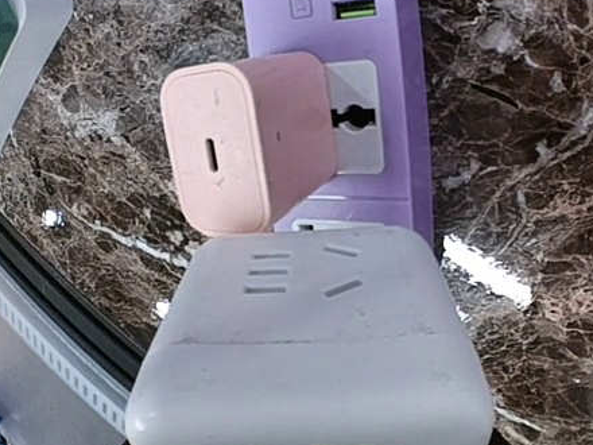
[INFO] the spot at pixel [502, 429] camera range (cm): 19
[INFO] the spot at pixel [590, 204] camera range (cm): 14
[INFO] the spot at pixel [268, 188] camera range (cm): 10
